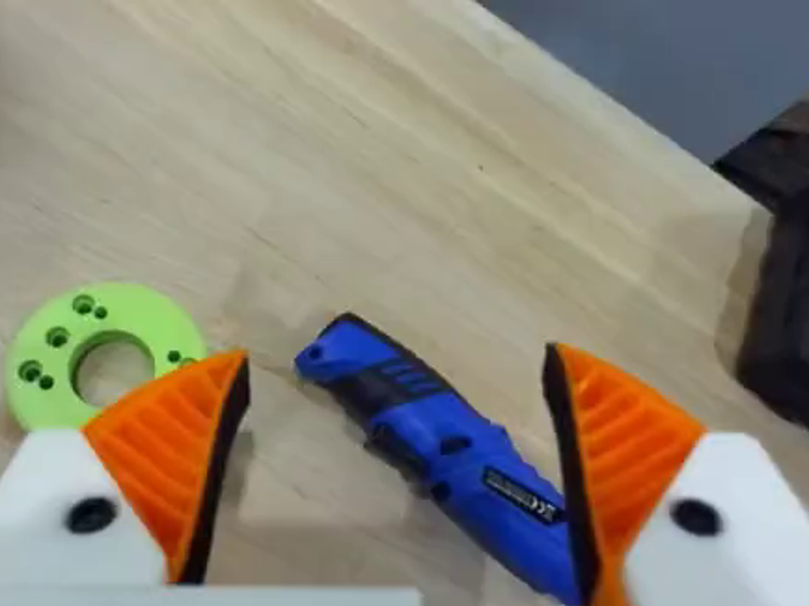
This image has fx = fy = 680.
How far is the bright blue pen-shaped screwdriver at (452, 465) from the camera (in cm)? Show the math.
Real size ~ 4.9 cm
Opposite edges: (428, 493), (492, 423)
Apparent size = sqrt((492 - 428)**2 + (493 - 423)**2) = 95 px
Depth = focal length * real size / apparent size = 680 * 4.9 / 95 = 35.1 cm
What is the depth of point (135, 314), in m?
0.330
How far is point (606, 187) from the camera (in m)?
0.477
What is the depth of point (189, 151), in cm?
38.5
